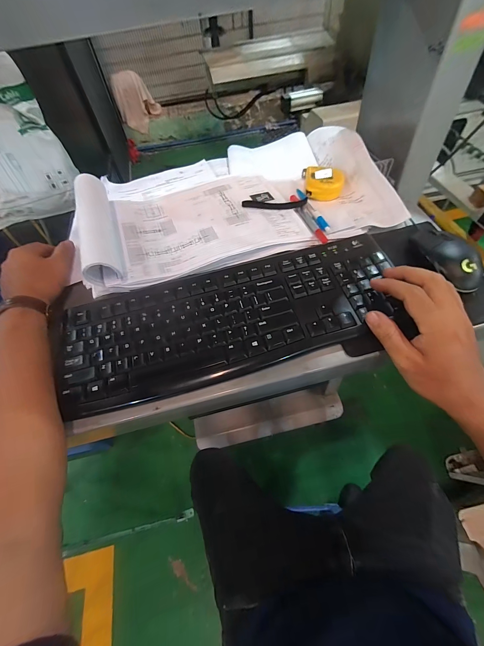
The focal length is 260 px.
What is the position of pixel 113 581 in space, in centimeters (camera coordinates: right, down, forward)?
(-52.1, 104.3, 106.8)

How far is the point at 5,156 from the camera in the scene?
0.503 meters

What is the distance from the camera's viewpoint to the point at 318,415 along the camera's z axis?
1.189 m

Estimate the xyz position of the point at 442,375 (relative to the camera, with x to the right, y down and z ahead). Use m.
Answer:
(0.199, 0.052, 0.263)

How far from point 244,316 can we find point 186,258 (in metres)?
0.121

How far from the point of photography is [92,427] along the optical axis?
12.10 inches

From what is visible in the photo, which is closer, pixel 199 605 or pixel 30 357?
pixel 30 357

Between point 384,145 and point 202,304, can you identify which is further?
point 384,145

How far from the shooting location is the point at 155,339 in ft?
1.040

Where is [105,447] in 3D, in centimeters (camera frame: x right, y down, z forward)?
(-68.3, 62.6, 132.4)

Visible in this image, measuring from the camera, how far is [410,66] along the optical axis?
0.402 metres

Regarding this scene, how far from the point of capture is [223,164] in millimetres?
534

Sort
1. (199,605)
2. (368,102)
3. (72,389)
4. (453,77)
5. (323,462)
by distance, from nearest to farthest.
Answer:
(72,389)
(453,77)
(368,102)
(199,605)
(323,462)

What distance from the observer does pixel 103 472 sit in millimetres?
1272

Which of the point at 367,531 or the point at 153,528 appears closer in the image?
the point at 367,531

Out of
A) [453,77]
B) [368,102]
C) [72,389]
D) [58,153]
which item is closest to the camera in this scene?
[72,389]

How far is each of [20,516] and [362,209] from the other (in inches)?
22.34

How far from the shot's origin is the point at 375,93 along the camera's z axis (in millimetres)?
481

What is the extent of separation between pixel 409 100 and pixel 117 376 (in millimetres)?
596

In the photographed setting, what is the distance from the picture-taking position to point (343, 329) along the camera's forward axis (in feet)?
1.024

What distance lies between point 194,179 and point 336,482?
1388 millimetres

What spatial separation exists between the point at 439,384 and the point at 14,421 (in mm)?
412

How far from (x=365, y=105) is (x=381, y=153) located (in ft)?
0.319
